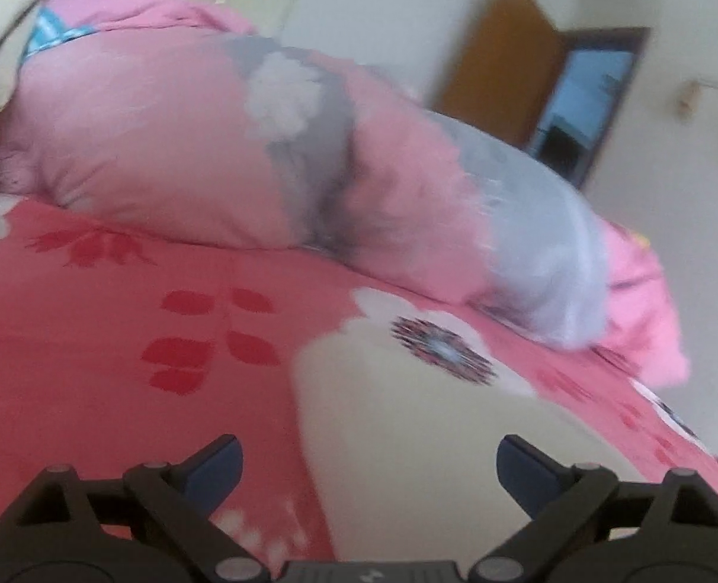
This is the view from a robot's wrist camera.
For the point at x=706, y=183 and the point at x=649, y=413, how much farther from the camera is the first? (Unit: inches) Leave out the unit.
28.0
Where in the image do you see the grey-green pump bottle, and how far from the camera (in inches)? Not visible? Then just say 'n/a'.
n/a
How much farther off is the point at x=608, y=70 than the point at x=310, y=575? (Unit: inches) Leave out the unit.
80.2
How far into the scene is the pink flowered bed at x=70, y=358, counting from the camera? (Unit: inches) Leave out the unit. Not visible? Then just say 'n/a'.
9.2
